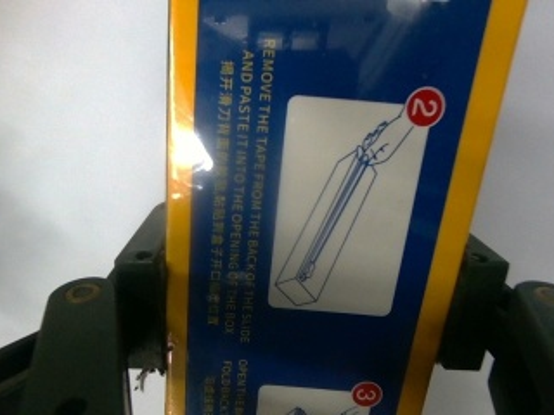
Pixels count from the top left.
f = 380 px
Relative to the camera, the spot at (418, 95) sits at a depth of 62 mm.
From the lens, the spot at (194, 341) is about 74 mm away.
The estimated distance from the spot at (142, 303) to the spot at (418, 95) is 61 mm.
The depth of the spot at (142, 303) is 69 mm.
From the lens, the spot at (141, 274) is about 68 mm away.
The distance between the lens and the spot at (184, 153) is 65 mm.
Comparing how far the spot at (177, 149) and the spot at (111, 168) are from the camera, the farther is the spot at (111, 168).
